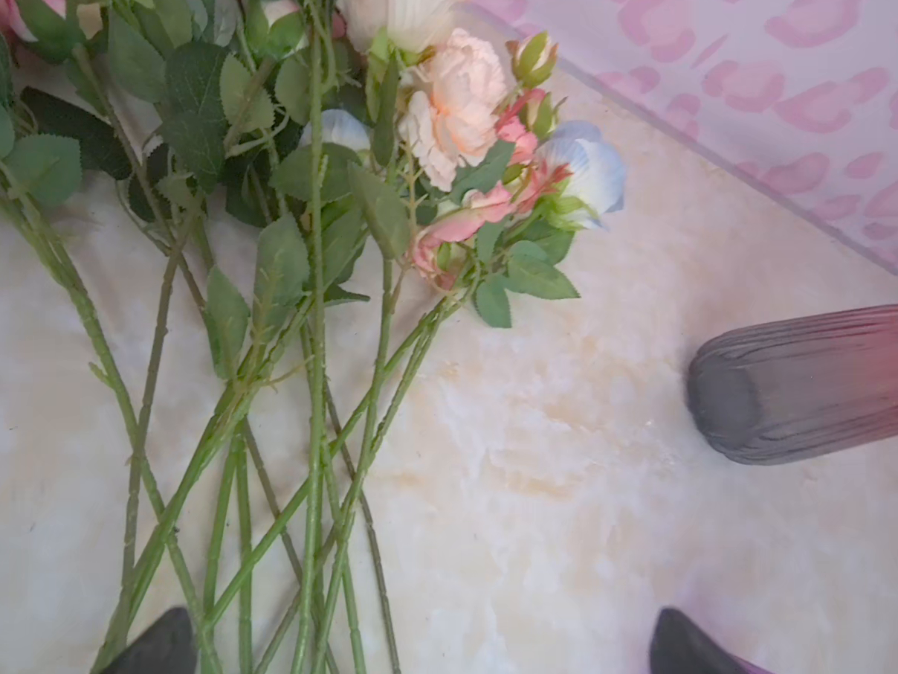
For the vase, what's the left/right correction for the gripper?
[A] right 264 millimetres
[B] left 264 millimetres
=> A
Along the line the hand is pointing, how far ahead of the fingertips does the vase lie?
[A] 395 millimetres
[B] 687 millimetres
[C] 130 millimetres
[D] 227 millimetres
=> D
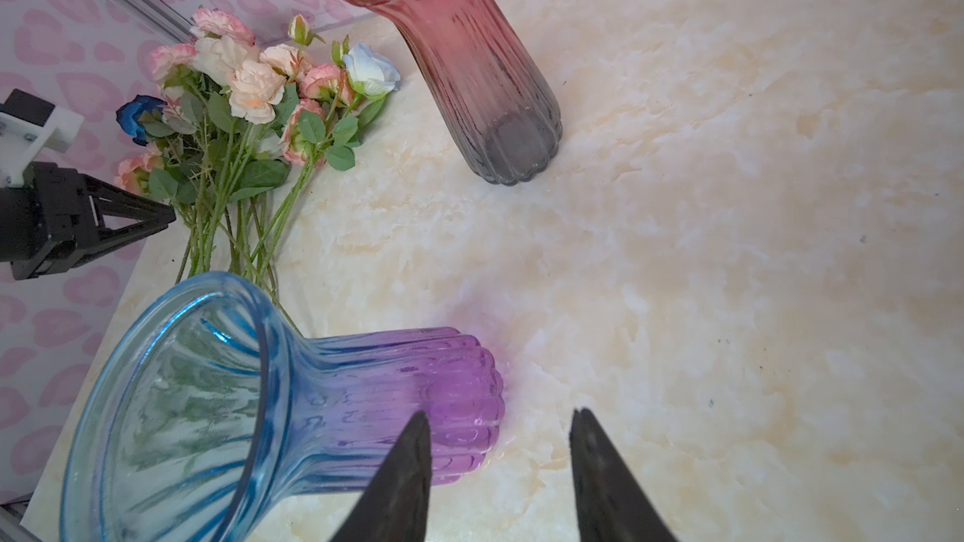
For the vase located at 235,414, what's the left/right correction for the gripper?
[A] right 120 millimetres
[B] left 120 millimetres
=> B
Along the line the hand is pointing, how far ahead of the fingertips does the vase located at 235,414 lie?
[A] 53 millimetres
[B] 28 millimetres
=> A
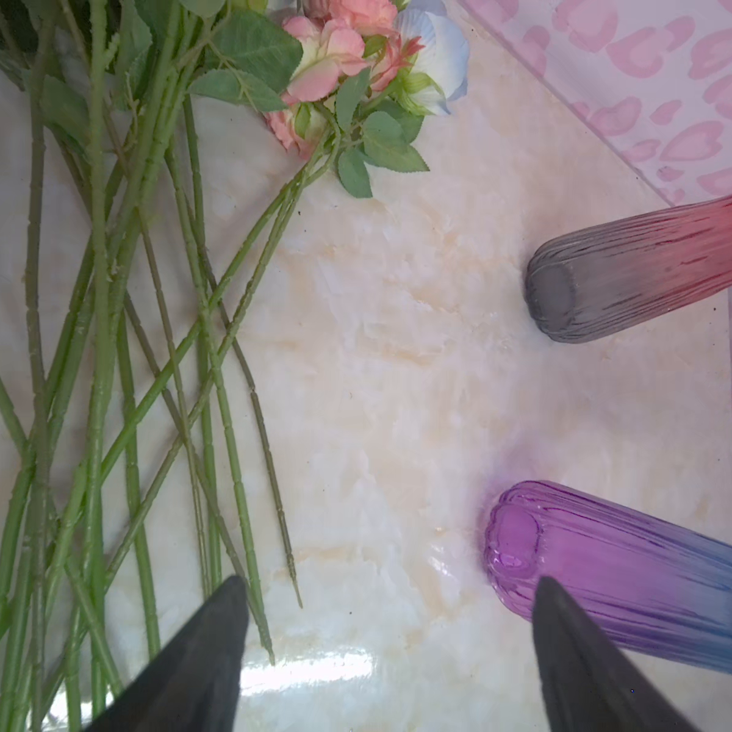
For the vase located at 615,272, what's the left/right correction for the gripper?
[A] right 198 millimetres
[B] left 198 millimetres
=> A
Along the line the hand is pointing, how far ahead of the fingertips does the vase located at 615,272 lie?
[A] 85 millimetres
[B] 278 millimetres
[C] 47 millimetres
[D] 154 millimetres
=> B
